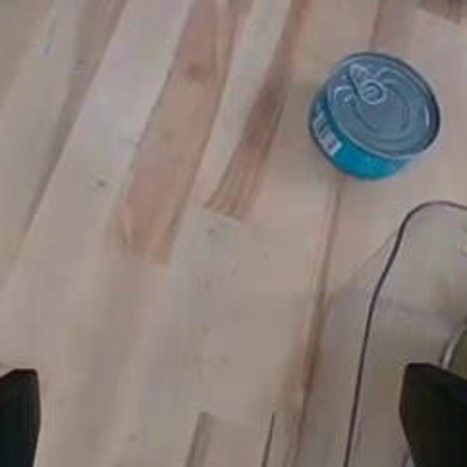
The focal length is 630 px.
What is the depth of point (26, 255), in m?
0.38
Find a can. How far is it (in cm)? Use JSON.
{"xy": [375, 114], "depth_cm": 42.8}
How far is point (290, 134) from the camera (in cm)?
44.5
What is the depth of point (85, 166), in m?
0.40
